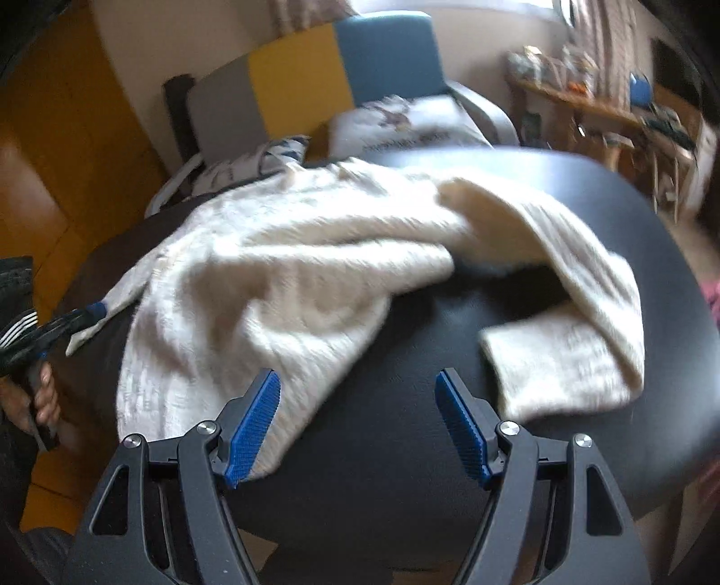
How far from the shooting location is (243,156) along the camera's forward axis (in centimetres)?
93.6

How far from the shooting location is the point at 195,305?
0.844 ft

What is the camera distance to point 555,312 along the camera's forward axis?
19.7cm

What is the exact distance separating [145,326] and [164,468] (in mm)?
300

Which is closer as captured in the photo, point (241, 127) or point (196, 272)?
point (196, 272)

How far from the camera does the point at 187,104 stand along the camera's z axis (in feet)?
3.024

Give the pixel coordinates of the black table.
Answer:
(450, 450)

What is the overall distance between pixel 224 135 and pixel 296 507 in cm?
138.3

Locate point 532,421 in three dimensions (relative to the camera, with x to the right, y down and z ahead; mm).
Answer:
(127, 84, 155)

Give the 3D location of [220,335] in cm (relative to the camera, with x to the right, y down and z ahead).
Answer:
(-12.7, 3.2, 24.3)

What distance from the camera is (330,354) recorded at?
203mm

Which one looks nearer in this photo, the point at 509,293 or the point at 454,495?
the point at 454,495

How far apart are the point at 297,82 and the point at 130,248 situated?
87.1 centimetres

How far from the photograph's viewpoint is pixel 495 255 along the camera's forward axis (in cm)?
23.7

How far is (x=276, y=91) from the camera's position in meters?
0.869

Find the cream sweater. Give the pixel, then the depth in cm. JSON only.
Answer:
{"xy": [279, 270], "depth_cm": 21.7}

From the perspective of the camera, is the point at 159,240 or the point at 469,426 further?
the point at 159,240

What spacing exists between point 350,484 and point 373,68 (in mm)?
1199

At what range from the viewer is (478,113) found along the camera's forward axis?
633 mm
